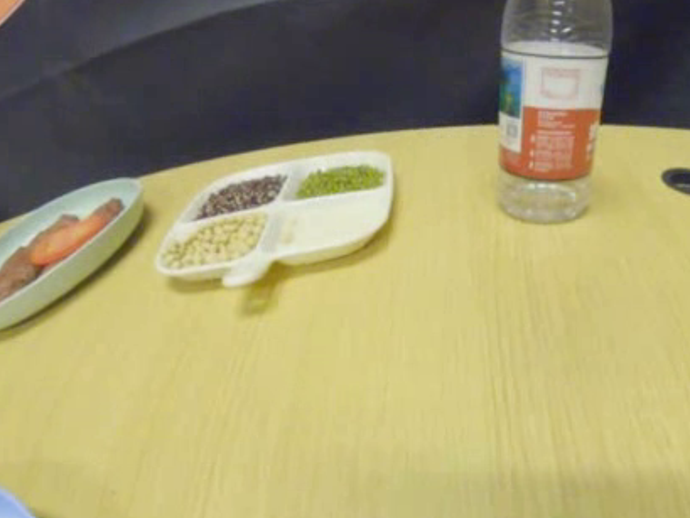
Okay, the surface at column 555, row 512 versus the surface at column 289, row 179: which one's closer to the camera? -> the surface at column 555, row 512
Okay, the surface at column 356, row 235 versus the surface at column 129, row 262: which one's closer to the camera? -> the surface at column 356, row 235
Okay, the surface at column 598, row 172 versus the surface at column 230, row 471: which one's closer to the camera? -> the surface at column 230, row 471
